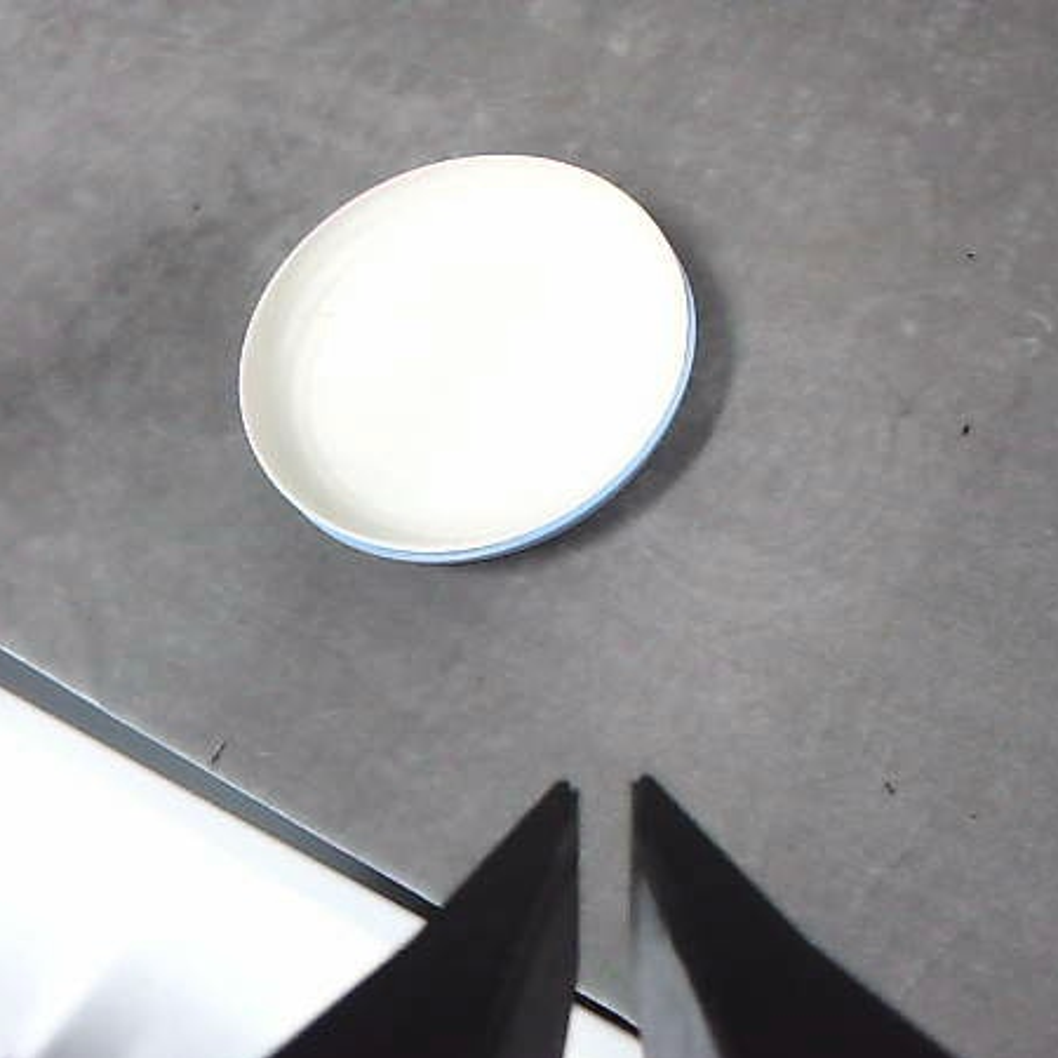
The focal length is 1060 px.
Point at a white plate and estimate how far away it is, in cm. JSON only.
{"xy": [469, 346], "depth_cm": 49.1}
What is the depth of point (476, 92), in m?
0.578
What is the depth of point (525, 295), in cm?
49.2
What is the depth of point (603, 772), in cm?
39.5
